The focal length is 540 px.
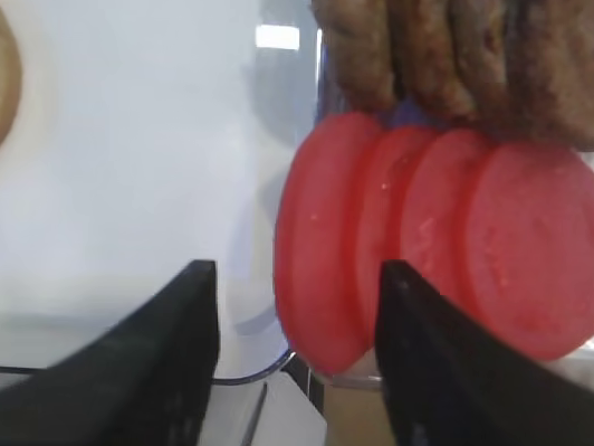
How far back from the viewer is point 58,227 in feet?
0.750

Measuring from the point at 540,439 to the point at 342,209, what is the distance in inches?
4.50

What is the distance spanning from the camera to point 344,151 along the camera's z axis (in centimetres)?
16.5

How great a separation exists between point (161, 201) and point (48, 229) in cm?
4.8

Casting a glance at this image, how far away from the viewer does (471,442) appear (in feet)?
0.210

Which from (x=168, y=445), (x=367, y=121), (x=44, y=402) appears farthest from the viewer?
(x=367, y=121)

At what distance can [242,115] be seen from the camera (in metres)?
0.224

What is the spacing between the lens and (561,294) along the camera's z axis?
0.201 metres

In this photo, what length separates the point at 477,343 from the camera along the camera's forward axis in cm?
8.4

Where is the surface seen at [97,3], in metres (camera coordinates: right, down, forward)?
(-0.082, -0.091, 0.222)

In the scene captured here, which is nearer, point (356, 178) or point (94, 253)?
point (356, 178)

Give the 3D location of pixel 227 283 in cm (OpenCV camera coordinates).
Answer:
(-2.9, 2.5, 22.8)

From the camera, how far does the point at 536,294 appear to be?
196mm

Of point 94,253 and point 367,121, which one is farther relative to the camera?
point 94,253

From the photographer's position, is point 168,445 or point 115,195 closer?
point 168,445

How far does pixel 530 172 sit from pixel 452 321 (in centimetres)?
12.4

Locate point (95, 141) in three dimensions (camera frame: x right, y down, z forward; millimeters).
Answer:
(-84, -34, 226)

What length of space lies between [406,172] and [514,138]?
0.043 metres

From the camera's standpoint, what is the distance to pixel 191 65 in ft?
0.731

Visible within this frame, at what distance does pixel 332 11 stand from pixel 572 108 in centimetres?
7.9

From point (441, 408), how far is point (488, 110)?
12.5 cm

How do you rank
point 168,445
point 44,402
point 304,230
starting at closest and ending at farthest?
point 44,402 < point 168,445 < point 304,230

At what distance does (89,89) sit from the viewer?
8.85 inches
